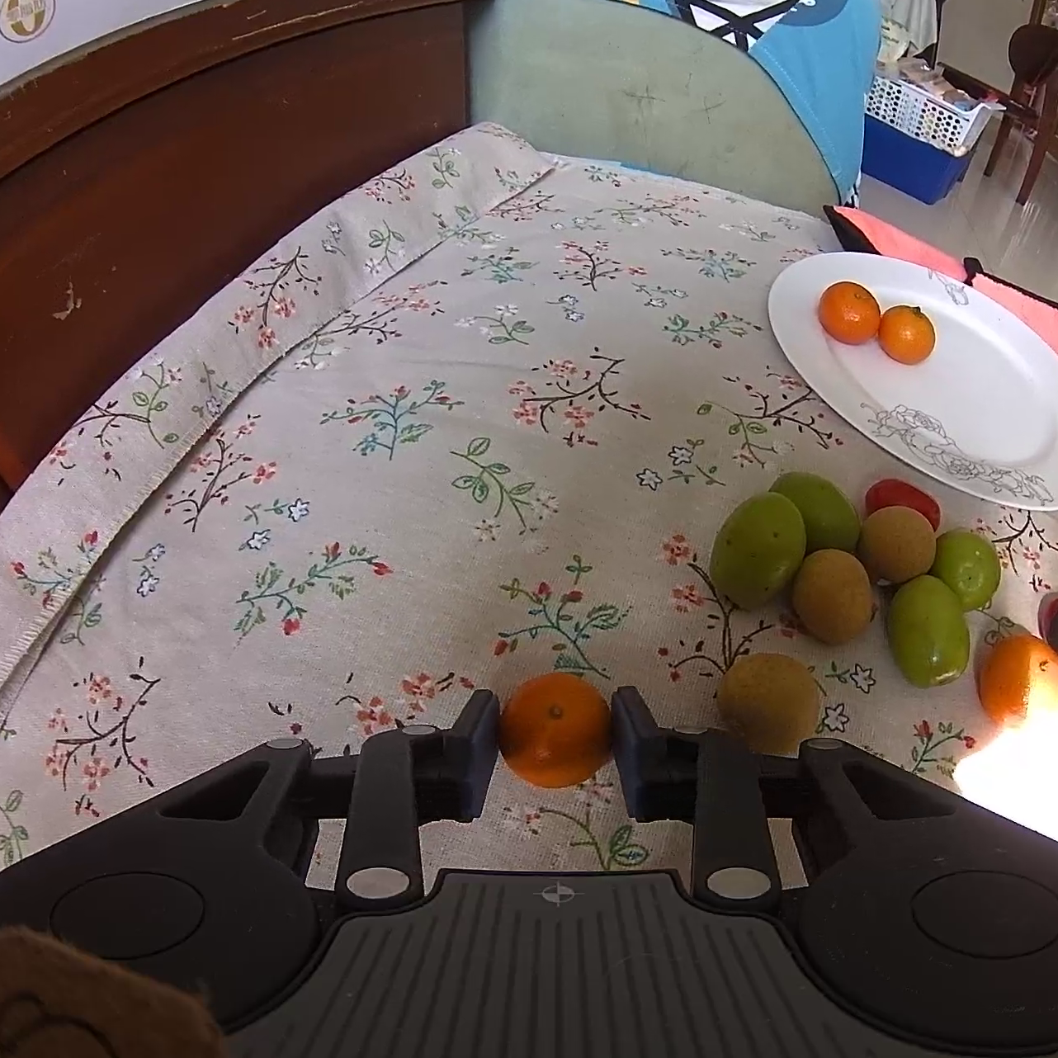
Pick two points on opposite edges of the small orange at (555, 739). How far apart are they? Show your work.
Actual size ≈ 2.8 cm
Edges: (555, 672), (555, 789)
Size in the image = 789 - 672 = 117 px
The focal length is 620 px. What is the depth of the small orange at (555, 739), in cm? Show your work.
Depth = focal length · actual size / size in the image = 620 · 2.8 / 117 = 14.8 cm
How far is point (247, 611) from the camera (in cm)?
18.6
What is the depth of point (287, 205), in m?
0.270
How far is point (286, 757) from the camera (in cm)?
8.9
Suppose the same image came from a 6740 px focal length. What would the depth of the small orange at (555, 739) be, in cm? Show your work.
Depth = focal length · actual size / size in the image = 6740 · 2.8 / 117 = 161.3 cm
